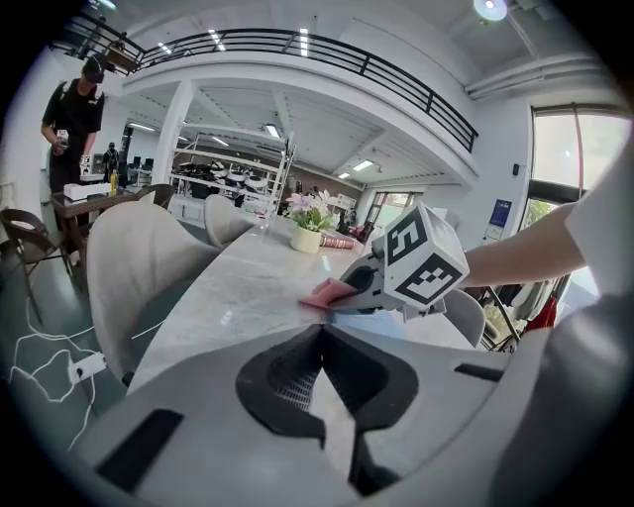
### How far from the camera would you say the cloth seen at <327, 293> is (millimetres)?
217

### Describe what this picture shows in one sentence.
A wide-angle view over a gripper shows a long pale table with a potted plant and another hand-held gripper carrying a marker cube, in a bright room with a railed upper level and a person standing at the left.

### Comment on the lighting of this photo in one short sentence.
The room is brightly lit by windows and ceiling lights, while the corners of the image are dark.

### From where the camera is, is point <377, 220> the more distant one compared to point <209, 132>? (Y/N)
Y

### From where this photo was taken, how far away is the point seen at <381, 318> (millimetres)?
282

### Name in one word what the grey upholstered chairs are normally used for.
Sitting

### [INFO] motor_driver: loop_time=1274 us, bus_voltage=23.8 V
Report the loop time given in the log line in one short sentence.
The loop time is 1274 us.

